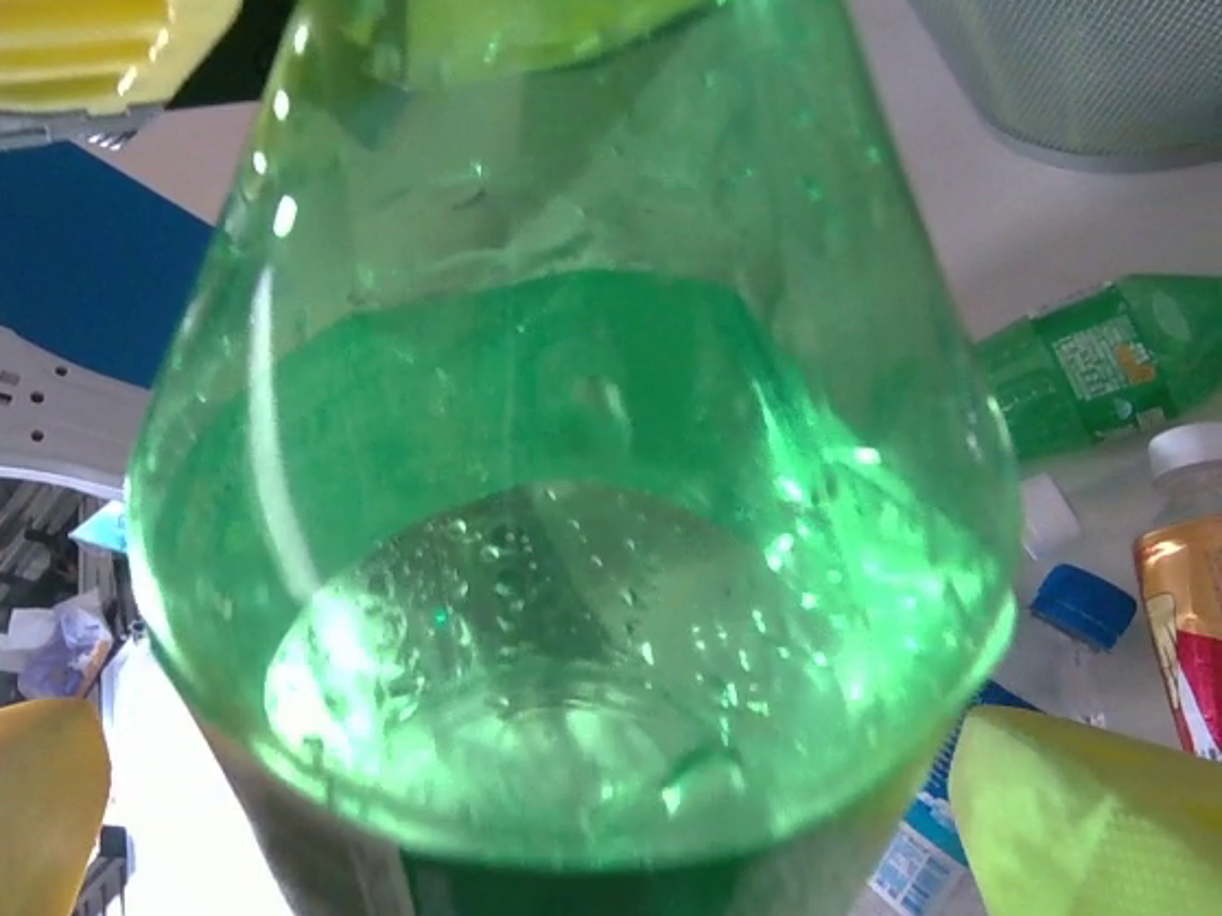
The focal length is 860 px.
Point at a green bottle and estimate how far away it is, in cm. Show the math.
Pixel: (1107, 366)
Opposite edges: (1090, 294), (1144, 430)
Size in pixels = sqrt((1144 - 1090)^2 + (430 - 294)^2) = 146 px
Physical size: about 5.8 cm
Distance from the camera = focal length * physical size / size in pixels = 860 * 5.8 / 146 = 34.2 cm
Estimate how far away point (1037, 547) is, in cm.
33.8
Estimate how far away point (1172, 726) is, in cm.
31.1
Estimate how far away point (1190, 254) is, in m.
0.373
